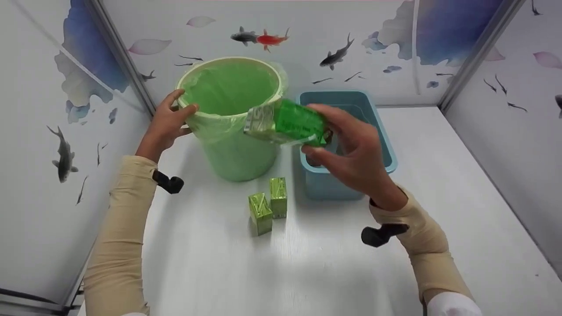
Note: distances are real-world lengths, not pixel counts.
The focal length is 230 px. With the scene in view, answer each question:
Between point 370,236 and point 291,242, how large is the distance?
0.293 meters

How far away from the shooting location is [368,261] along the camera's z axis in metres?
0.572

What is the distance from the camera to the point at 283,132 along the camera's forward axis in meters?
0.256

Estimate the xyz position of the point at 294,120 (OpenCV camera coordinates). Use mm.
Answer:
(20, -41, 259)

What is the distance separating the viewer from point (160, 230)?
633 millimetres

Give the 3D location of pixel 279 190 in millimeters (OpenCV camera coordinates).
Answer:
(6, 81, 580)

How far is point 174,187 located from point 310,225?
37.2cm

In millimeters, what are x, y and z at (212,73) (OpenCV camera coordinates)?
(-186, -240, 668)

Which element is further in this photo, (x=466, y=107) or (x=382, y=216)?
(x=466, y=107)

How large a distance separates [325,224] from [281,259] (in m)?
0.151

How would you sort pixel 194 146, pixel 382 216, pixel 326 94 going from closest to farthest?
1. pixel 382 216
2. pixel 326 94
3. pixel 194 146

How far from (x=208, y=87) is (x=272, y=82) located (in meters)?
0.210

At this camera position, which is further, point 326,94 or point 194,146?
point 194,146

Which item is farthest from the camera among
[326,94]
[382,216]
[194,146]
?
[194,146]

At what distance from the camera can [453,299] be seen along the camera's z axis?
0.311 m

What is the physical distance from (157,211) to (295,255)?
411 mm

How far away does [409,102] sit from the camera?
3.213ft

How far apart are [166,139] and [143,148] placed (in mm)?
50

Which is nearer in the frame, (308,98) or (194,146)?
(308,98)

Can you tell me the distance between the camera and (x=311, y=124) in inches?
10.69

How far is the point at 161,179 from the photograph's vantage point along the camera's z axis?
0.423 meters

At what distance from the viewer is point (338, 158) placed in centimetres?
28.0

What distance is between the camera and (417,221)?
34.6cm
